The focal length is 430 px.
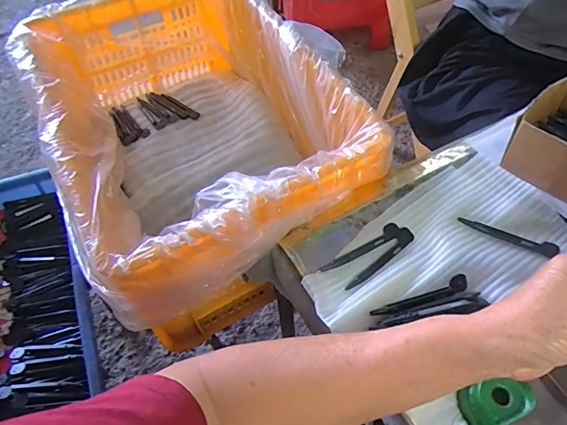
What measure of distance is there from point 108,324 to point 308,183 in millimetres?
673

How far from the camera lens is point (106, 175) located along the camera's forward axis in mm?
495

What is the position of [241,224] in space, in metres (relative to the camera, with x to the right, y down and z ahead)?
(-0.041, 0.011, 0.421)

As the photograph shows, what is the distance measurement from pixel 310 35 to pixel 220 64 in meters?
0.241

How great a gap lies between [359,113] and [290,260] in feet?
0.656

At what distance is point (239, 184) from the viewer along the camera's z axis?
452 mm

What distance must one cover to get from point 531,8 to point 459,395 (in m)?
0.629

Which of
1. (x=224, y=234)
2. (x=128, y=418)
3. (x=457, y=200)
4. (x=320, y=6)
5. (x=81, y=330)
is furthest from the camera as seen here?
(x=320, y=6)

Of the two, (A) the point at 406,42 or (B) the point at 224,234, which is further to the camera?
(A) the point at 406,42

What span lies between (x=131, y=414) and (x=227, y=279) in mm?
212

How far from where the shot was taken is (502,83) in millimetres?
697

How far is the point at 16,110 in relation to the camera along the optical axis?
3.830ft

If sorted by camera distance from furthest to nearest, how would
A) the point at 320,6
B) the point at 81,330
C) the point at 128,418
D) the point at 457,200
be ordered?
1. the point at 320,6
2. the point at 81,330
3. the point at 457,200
4. the point at 128,418

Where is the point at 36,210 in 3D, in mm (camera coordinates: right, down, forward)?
(-395, -3, 691)

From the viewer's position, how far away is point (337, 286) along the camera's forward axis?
0.409 meters

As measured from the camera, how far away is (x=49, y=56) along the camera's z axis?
1.883ft

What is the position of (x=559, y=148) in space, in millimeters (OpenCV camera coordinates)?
(272, -63, 426)

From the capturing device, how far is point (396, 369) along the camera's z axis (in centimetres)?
27.5

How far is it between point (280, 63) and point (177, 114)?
223 mm

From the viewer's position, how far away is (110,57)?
2.290 ft

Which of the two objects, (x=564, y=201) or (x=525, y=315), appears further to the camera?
(x=564, y=201)

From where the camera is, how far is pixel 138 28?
0.685 meters

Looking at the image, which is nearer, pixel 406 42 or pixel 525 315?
pixel 525 315
